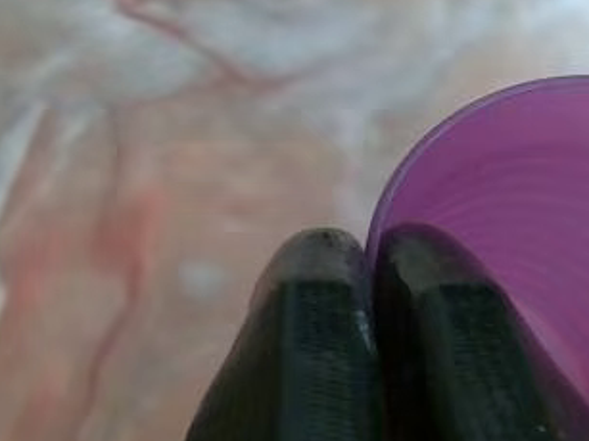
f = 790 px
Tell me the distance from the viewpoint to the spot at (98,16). 28.1 cm
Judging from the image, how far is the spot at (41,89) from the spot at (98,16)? 3.6 cm
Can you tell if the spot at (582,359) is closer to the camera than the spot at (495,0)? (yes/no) Yes
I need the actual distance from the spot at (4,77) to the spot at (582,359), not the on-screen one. 21.5 cm
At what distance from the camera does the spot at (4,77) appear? 27.4 cm
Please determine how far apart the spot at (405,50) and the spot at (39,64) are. 12.7 cm
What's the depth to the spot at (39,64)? 27.3 cm
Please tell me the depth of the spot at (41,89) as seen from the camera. 26.7 cm
